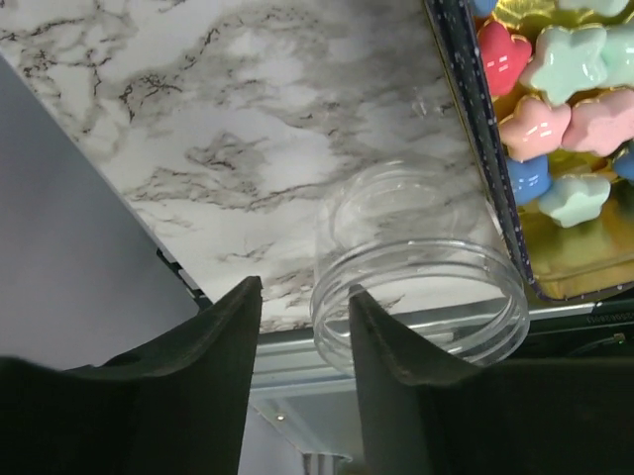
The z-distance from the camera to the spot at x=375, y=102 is 14.6 cm.
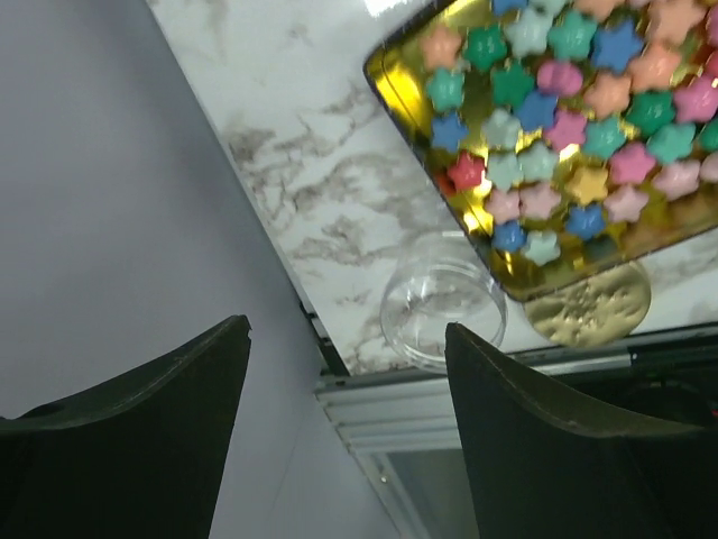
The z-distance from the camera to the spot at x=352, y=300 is 37.4 cm.
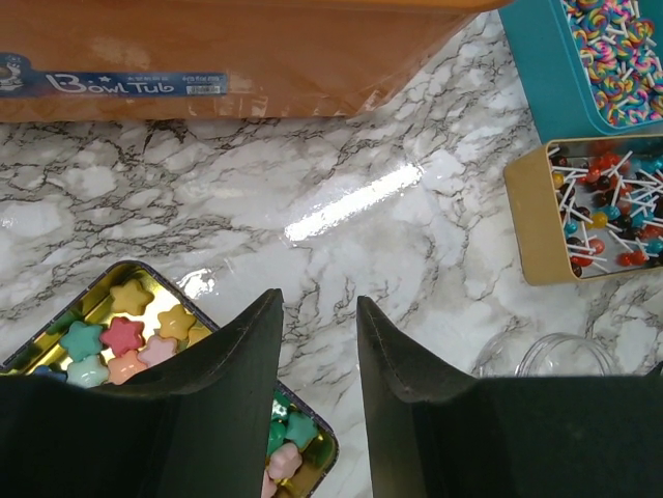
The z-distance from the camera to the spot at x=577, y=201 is 37.7 cm.
